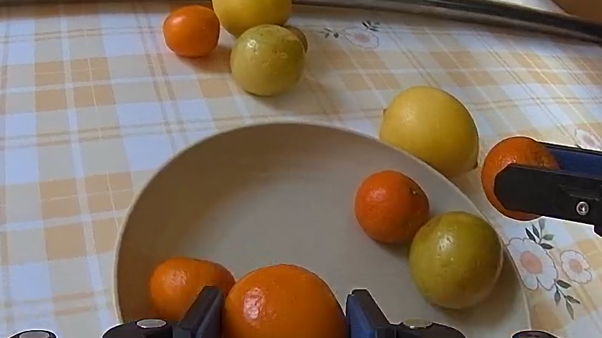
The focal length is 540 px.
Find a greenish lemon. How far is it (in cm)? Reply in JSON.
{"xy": [456, 258], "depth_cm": 23.6}
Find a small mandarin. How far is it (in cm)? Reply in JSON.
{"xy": [190, 31], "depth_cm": 33.9}
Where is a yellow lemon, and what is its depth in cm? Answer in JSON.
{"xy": [429, 129], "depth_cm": 29.7}
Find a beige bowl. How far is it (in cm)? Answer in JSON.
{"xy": [264, 152], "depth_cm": 28.5}
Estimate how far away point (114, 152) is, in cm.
28.5
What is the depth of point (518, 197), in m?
0.20
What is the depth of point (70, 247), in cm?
23.8
